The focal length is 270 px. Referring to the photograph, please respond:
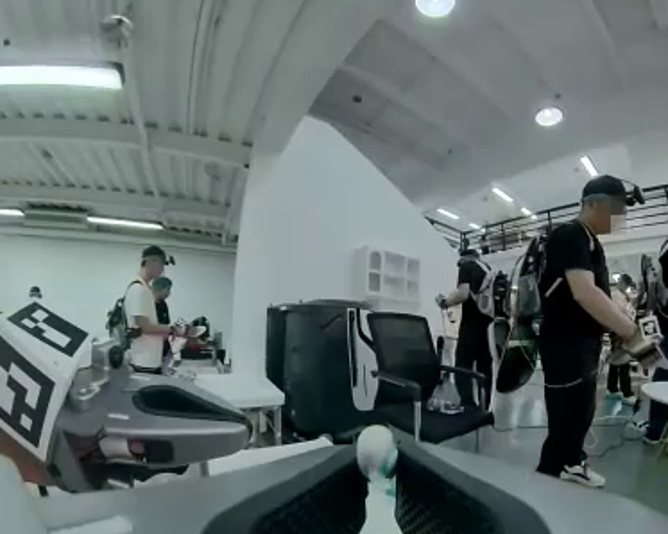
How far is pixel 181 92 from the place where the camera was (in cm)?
195.5

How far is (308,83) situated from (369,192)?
2214 mm

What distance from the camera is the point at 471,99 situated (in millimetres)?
4774

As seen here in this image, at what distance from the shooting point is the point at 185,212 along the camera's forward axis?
398.4 centimetres

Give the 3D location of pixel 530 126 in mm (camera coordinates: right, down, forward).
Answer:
(4099, -3285, 4794)

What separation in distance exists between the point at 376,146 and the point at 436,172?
194.0 cm

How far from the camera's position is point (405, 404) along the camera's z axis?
133.3 cm

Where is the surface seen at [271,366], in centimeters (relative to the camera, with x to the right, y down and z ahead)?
(-54.4, 81.3, 218.5)

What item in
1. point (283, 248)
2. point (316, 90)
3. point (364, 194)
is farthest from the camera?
point (364, 194)

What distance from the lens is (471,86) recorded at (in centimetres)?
447.2

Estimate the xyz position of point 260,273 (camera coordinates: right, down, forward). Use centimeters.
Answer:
(-59.9, 4.4, 224.1)

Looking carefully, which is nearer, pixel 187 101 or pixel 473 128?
pixel 187 101

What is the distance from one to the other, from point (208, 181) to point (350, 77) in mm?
3467

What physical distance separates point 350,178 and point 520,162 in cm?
460.0

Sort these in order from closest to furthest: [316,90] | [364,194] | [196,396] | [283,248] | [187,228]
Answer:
[196,396], [316,90], [283,248], [364,194], [187,228]

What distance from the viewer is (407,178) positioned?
8035mm

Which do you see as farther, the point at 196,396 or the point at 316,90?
the point at 316,90

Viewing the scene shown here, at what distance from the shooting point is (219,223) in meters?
4.650

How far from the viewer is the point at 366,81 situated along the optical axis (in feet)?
16.299

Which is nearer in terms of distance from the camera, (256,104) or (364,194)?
(256,104)

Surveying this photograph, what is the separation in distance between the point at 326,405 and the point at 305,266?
1.704 m

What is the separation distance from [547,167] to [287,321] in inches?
267.68

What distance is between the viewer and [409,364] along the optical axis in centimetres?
143.8
